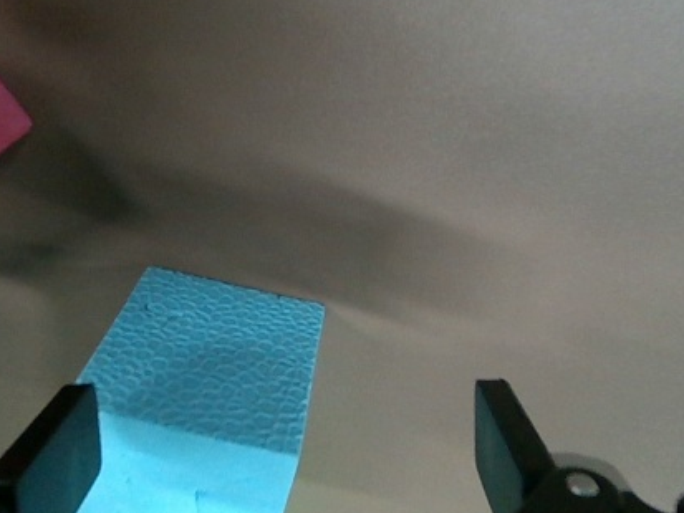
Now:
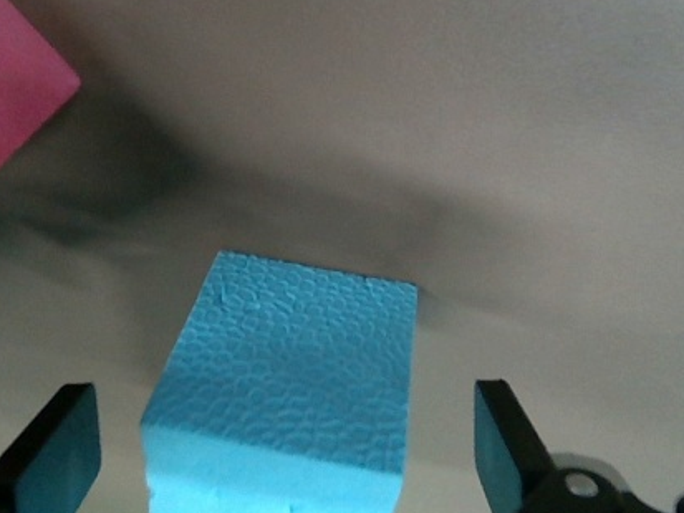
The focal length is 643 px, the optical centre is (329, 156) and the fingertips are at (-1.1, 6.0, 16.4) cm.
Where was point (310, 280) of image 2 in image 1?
[229, 295]
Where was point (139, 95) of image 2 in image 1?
[84, 135]
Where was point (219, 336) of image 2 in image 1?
[142, 336]
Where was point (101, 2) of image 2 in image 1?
[58, 57]
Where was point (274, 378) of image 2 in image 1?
[190, 372]
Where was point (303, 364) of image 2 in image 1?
[218, 363]
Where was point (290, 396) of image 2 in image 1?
[203, 388]
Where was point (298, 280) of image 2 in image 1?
[219, 295]
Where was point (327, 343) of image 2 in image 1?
[240, 347]
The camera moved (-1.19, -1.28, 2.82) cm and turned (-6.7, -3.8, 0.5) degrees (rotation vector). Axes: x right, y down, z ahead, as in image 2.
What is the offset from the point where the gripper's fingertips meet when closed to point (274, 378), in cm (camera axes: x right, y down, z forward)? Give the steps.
Match in image 1: (190, 372)
Lens distortion: small
Corrected for the turn = (190, 372) rotated by (6.7, 3.8, -0.5) degrees = (239, 290)
Shift in y = 290 − 378 = -88 px
Pixels from centre = 290 − 156 = 134 px
Depth = (focal length × move down − pixels from centre × move ahead) / shift = (643 × (-1.28) − 134 × 2.82) / (-88) = (-823.04 − 377.88) / (-88) = -1200.92 / (-88) = 13.6 cm
Right of the camera = (x − centre x) × depth / focal length = (274 − 329) × 13.6 / 643 = -1.2 cm
Down from the camera = (y − centre y) × depth / focal length = (378 − 156) × 13.6 / 643 = 4.7 cm
From the fingertips = (right, down, depth) − fingertips = (-1.2, 4.7, 13.6) − (-1.1, 6.0, 16.4) = (-0.1, -1.3, -2.8) cm
Is that point where the fingertips would close? maybe
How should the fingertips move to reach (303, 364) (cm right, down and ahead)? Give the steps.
Match in image 1: (218, 363)
Lens distortion: small
Corrected for the turn = (218, 363) rotated by (6.7, 3.8, -0.5) degrees = (266, 282)
Shift in y = 282 − 364 = -82 px
Pixels from centre = 282 − 156 = 126 px
Depth = (focal length × move down − pixels from centre × move ahead) / shift = (643 × (-1.28) − 126 × 2.82) / (-82) = (-823.04 − 355.32) / (-82) = -1178.36 / (-82) = 14.4 cm
Right of the camera = (x − centre x) × depth / focal length = (303 − 329) × 14.4 / 643 = -0.6 cm
Down from the camera = (y − centre y) × depth / focal length = (364 − 156) × 14.4 / 643 = 4.7 cm
From the fingertips = (right, down, depth) − fingertips = (-0.6, 4.7, 14.4) − (-1.1, 6.0, 16.4) = (0.5, -1.3, -2.0) cm
Is that point where the fingertips would close? maybe
